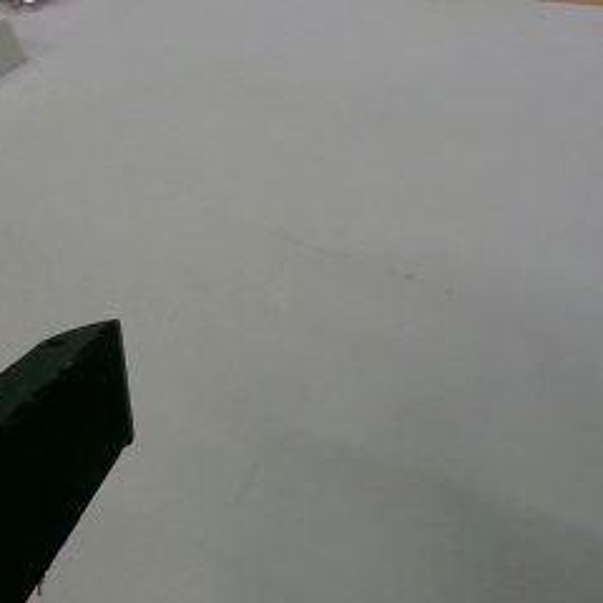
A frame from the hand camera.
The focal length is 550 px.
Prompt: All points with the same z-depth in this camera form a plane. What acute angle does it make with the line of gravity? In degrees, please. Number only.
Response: 49

